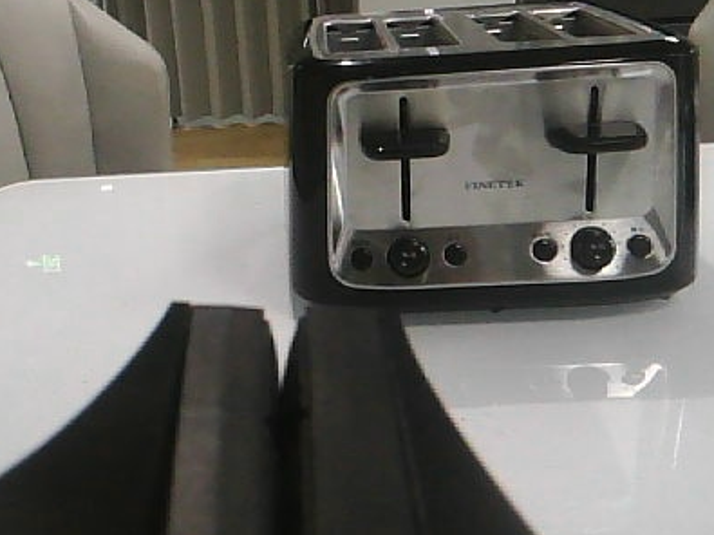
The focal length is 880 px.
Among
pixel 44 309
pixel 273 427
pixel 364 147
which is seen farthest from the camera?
pixel 44 309

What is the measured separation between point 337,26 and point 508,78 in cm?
20.9

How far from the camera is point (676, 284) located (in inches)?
23.18

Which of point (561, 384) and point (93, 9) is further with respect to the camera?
point (93, 9)

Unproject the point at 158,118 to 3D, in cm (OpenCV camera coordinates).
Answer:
(-36.3, -27.1, 158.2)

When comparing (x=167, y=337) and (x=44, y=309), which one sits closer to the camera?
(x=167, y=337)

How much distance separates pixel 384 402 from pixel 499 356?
0.462m

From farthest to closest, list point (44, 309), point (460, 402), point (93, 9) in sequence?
point (93, 9)
point (44, 309)
point (460, 402)

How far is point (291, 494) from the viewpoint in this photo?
8.5 cm

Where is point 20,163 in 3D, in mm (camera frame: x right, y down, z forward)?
(-591, -181, 1514)

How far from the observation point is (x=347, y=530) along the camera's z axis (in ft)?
0.257

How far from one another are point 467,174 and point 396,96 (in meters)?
0.068

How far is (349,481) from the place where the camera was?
8.4 centimetres

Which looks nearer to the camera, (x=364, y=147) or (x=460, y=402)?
(x=460, y=402)

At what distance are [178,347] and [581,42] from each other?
48.7 centimetres

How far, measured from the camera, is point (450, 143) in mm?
551

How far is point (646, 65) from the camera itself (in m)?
0.537

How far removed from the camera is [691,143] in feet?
1.833

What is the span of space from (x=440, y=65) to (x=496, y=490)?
18.44 inches

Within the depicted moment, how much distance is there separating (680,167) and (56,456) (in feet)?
1.761

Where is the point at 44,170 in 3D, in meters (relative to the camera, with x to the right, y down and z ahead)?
(-0.558, -0.171, 1.541)

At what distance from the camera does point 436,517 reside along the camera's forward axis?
0.081 meters

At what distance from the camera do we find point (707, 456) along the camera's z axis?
0.458 meters
